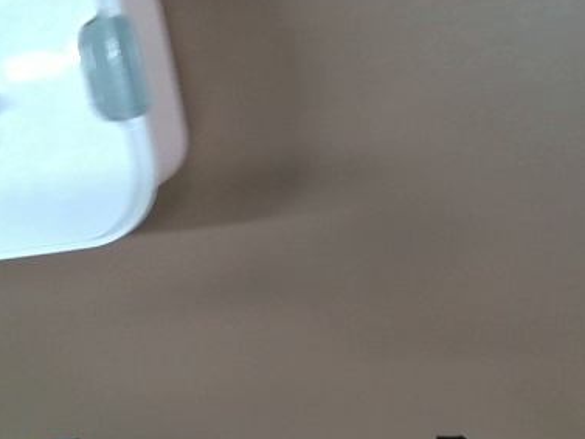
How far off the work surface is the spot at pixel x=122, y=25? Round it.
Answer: 15 centimeters
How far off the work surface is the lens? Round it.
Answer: 53 centimeters
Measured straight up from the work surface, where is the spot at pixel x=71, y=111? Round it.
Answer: 16 centimeters
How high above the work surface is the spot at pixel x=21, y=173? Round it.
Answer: 15 centimeters
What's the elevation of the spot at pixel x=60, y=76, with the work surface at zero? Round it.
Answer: 16 centimeters
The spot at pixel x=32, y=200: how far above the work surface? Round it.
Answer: 15 centimeters
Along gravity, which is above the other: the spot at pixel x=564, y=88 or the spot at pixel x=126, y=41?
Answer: The spot at pixel x=126, y=41
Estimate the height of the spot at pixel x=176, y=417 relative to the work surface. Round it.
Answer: 0 centimeters
